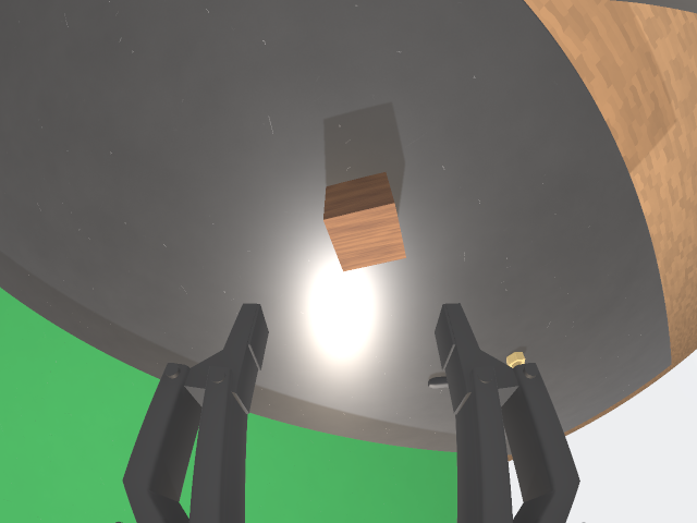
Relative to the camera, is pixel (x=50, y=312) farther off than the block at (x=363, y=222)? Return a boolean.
true

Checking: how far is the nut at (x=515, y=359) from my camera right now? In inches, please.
~11.9 in

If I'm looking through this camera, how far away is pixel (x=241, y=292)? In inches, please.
~9.3 in

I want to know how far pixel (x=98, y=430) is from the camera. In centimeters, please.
~34.4 cm

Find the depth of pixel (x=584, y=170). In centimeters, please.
~16.9 cm

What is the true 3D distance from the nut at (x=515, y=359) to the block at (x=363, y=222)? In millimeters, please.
~261 mm

